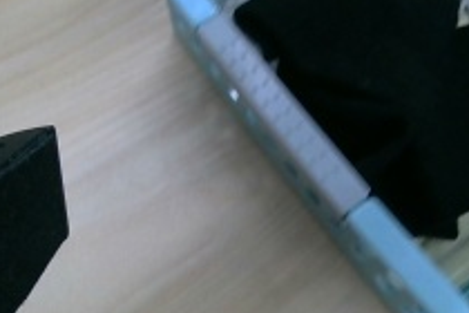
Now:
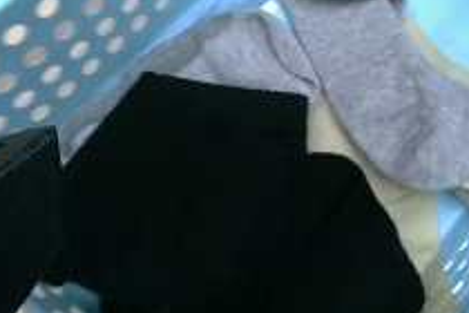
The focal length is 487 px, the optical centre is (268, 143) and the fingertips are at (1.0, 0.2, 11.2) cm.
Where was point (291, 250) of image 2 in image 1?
[450, 90]
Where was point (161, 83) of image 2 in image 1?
out of view
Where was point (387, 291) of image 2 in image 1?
out of view
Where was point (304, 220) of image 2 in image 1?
[463, 71]
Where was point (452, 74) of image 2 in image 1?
out of view
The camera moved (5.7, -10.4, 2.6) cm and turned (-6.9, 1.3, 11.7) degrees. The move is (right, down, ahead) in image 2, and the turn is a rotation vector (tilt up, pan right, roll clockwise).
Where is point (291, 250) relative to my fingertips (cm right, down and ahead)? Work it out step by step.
In image 1: (450, 90)
Lens distortion: small
Without the rotation = (450, 90) rotated by (6.9, -1.3, -11.7) degrees = (421, -5)
Parallax in y = -5 - 250 = -255 px
Pixels from centre = -5 - 143 = -148 px
Depth = (focal length * move down - pixels from centre * move ahead) / parallax = (487 * (-10.4) - (-148) * 2.6) / (-255) = (-5064.8 - (-384.8)) / (-255) = -4680 / (-255) = 18.4 cm
Right of the camera = (x - centre x) * depth / focal length = (291 - 268) * 18.4 / 487 = 0.9 cm
Down from the camera = (y - centre y) * depth / focal length = (250 - 143) * 18.4 / 487 = 4.0 cm
Offset = (right, down, depth) - fingertips = (0.9, 4.0, 18.4) - (1.0, 0.2, 11.2) = (-0.1, 3.8, 7.2) cm
Between the fingers? no
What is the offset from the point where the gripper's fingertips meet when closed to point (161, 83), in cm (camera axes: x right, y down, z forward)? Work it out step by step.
In image 1: out of view, so can't triangulate
Depth by eye ~ 19.3 cm
Right of the camera = (x - centre x) * depth / focal length = (161 - 268) * 19.3 / 487 = -4.2 cm
Down from the camera = (y - centre y) * depth / focal length = (83 - 143) * 19.3 / 487 = -2.4 cm
Offset = (right, down, depth) - fingertips = (-4.2, -2.4, 19.3) - (1.0, 0.2, 11.2) = (-5.2, -2.6, 8.1) cm
Between the fingers? no
